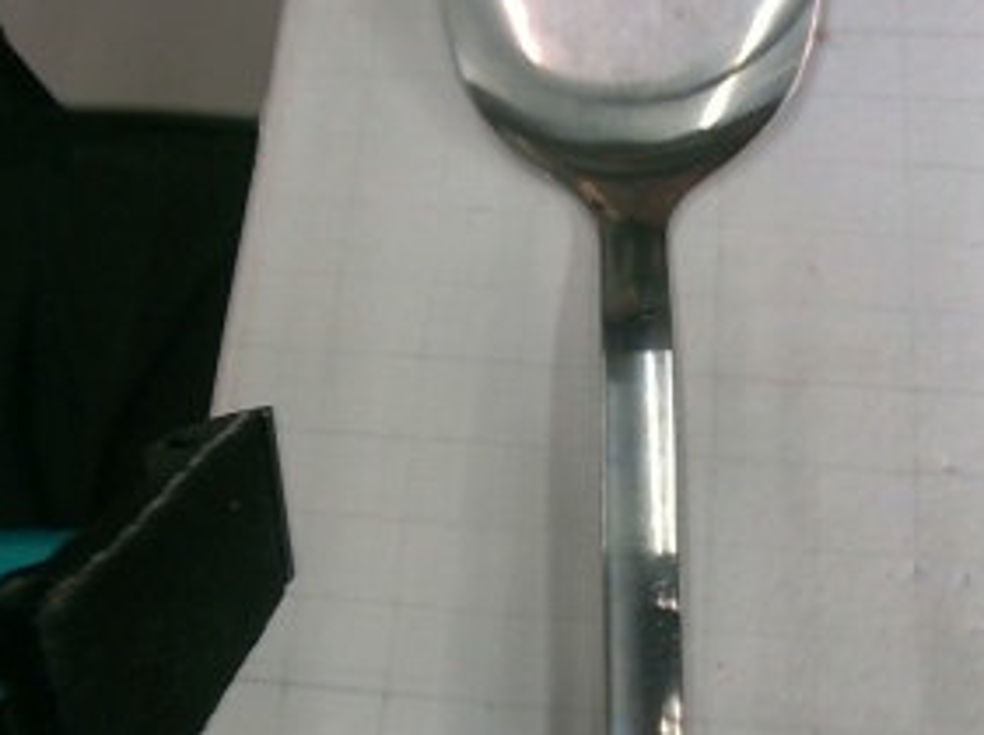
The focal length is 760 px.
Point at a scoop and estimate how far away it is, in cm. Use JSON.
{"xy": [628, 82], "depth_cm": 20.4}
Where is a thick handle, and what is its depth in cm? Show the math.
Pixel: (642, 589)
Edge pixels: (603, 524), (677, 522)
Size in pixels = √((677 − 603)² + (524 − 522)²) = 74 px
Actual size ≈ 1.7 cm
Depth = focal length × actual size / size in pixels = 760 × 1.7 / 74 = 17.5 cm
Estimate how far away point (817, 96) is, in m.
0.202
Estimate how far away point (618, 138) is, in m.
0.199
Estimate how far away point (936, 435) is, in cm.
18.1
